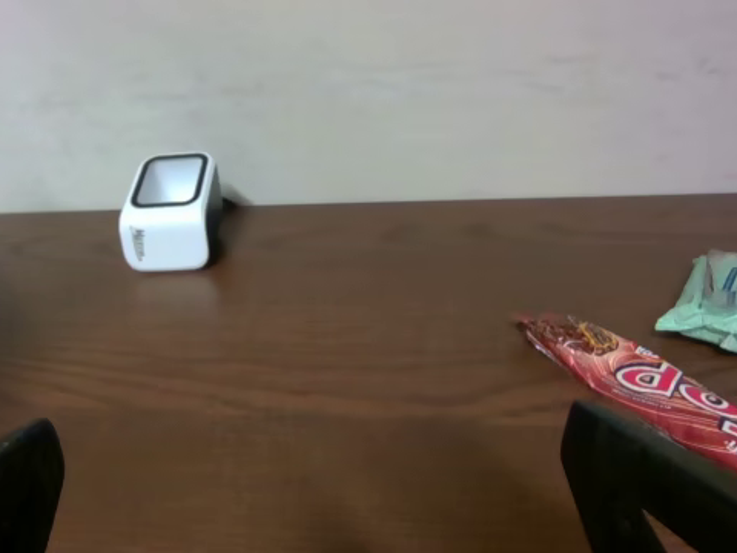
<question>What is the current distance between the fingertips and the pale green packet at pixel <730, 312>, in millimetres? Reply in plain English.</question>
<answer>Measured at the fingertips, my distance to the pale green packet at pixel <730, 312> is 374 mm.</answer>
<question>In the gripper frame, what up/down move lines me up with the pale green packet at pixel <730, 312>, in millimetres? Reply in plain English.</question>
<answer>In the gripper's own frame, the vertical correction needed to align with the pale green packet at pixel <730, 312> is 90 mm down.</answer>
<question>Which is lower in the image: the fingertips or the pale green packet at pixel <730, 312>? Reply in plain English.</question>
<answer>In the image, the fingertips appear lower than the pale green packet at pixel <730, 312>.</answer>
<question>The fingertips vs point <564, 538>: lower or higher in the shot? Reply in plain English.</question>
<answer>The fingertips are higher in the shot.</answer>
